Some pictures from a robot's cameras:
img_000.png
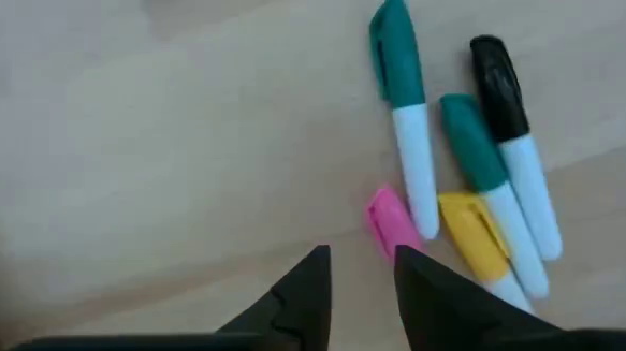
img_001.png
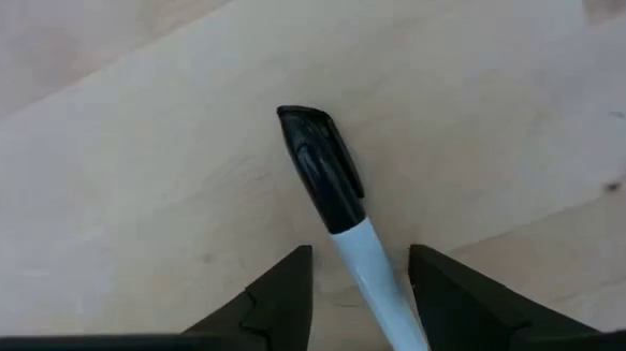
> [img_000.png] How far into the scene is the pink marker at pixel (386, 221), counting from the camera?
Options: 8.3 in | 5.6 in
5.6 in
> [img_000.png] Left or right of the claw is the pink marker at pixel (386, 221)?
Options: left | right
right
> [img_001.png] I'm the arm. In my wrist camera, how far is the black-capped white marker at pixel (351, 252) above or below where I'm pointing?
Up 0.2 in.
